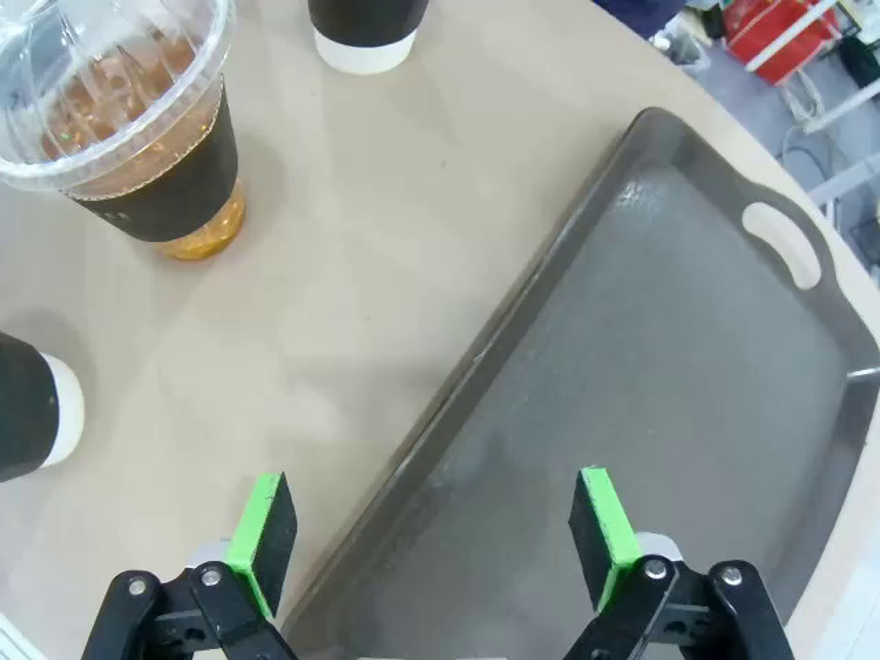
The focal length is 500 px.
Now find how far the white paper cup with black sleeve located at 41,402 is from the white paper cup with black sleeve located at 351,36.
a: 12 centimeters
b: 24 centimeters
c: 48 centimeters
b
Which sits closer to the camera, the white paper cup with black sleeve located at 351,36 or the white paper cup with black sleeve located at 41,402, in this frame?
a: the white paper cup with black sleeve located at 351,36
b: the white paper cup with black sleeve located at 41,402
b
